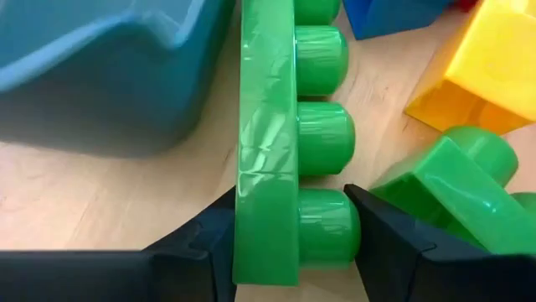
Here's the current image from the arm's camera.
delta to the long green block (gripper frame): Left by 0.011 meters, up by 0.030 meters, back by 0.019 meters.
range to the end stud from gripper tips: 0.031 meters.
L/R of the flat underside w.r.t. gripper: Left.
